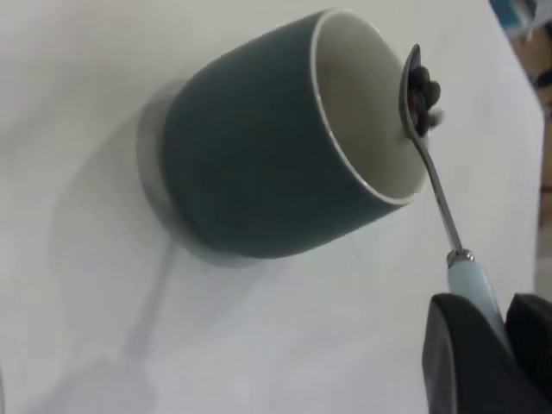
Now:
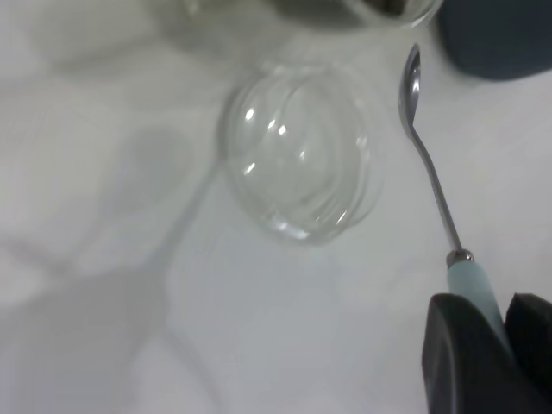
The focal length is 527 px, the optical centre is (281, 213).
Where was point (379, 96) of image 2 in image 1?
[95, 381]
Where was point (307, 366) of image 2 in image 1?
out of view
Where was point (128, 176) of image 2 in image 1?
out of view
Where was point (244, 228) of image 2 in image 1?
out of view
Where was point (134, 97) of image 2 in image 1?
out of view
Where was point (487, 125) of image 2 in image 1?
[301, 282]
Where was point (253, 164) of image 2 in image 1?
out of view
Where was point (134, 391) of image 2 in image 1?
out of view
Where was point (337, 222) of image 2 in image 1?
out of view
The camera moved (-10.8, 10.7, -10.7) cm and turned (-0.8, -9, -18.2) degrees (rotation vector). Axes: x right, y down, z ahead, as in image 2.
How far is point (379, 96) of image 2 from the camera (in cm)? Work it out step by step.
Same point in image 1: (95, 381)
Lens distortion: small
With the camera's turn undone = (95, 381) rotated by (0.8, 9, 18.2) degrees = (144, 315)
Shift in x = 144 − 379 = -235 px
Pixels from centre = 144 − 281 = -137 px
Depth = (focal length × move right − pixels from centre × move ahead) ÷ shift = (527 × (-10.8) − (-137) × (-10.7)) ÷ (-235) = (-5691.6 − 1465.9) ÷ (-235) = -7157.5 ÷ (-235) = 30.5 cm
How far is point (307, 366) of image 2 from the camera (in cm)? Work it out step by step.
Same point in image 1: out of view, so can't triangulate
Estimated depth ≈ 27.0 cm
